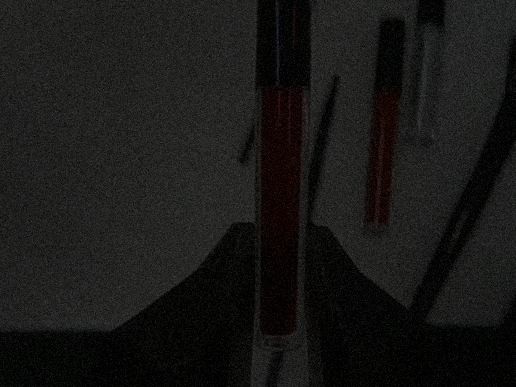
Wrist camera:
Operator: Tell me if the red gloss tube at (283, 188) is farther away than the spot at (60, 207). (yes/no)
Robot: no
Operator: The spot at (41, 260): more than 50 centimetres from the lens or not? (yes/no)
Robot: no
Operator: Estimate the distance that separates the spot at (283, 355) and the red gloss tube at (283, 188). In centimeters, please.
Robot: 13.2 centimetres
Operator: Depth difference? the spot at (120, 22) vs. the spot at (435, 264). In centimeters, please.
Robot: 4.3 centimetres
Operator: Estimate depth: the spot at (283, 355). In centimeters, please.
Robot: 25.4 centimetres
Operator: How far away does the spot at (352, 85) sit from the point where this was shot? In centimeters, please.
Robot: 27.5 centimetres
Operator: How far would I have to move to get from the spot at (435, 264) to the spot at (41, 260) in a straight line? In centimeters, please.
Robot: 17.9 centimetres
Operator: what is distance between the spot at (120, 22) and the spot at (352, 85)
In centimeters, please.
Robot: 12.2 centimetres
